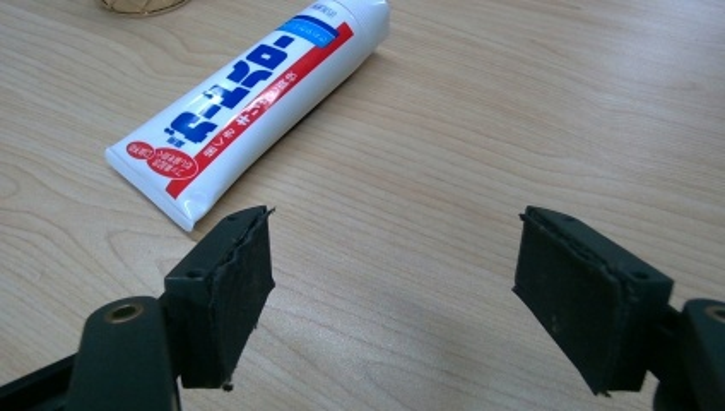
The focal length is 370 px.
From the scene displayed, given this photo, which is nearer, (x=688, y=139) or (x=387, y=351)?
(x=387, y=351)

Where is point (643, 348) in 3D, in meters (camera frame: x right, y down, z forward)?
(0.051, 0.026, 0.067)

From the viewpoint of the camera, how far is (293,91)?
17.0 cm

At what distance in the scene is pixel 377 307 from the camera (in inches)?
5.50

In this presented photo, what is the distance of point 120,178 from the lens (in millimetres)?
170

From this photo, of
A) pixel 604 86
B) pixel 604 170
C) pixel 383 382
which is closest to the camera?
pixel 383 382

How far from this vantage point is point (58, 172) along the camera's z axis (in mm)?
172

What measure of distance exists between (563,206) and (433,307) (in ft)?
0.262

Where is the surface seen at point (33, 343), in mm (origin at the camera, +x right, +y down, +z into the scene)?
(-115, 48, 130)

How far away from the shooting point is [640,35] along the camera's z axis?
247mm

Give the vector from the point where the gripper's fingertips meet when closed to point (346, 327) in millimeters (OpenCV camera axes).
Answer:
(-14, 36, 23)

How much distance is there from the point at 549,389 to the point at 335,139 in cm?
13.7

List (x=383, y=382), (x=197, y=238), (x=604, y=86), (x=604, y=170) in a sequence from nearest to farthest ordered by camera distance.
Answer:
(x=383, y=382), (x=197, y=238), (x=604, y=170), (x=604, y=86)

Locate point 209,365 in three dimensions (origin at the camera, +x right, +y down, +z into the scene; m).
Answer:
(-0.027, 0.029, 0.067)

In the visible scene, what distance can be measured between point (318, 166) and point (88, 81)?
147mm

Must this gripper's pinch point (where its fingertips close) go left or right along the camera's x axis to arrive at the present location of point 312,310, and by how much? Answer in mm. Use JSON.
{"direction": "left", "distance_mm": 27}

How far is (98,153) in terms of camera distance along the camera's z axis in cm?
17.9

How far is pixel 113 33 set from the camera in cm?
23.4

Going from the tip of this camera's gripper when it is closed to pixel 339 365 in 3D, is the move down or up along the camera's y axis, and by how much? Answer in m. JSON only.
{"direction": "down", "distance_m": 0.047}

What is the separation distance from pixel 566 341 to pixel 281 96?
143 mm

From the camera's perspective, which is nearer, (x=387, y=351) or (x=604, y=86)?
(x=387, y=351)

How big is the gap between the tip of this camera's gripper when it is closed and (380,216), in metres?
0.050

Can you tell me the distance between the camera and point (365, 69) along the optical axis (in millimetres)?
219

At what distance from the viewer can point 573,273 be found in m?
0.077

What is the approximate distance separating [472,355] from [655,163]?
14.1 centimetres

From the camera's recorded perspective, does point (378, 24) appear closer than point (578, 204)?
No

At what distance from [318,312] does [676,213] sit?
0.165 meters
